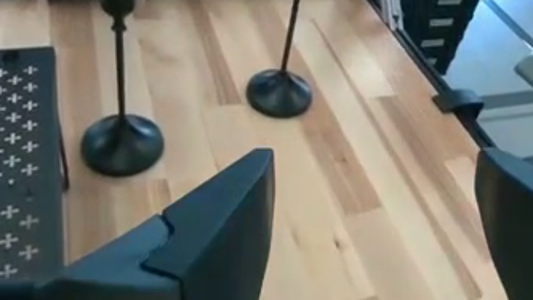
how much further forward from the gripper tips to the black candle stick holder located at (124, 141)
In cm, please.
31.5
Left or right: which way must the jaws travel to line up with the black candle stick holder located at (124, 141)?
left
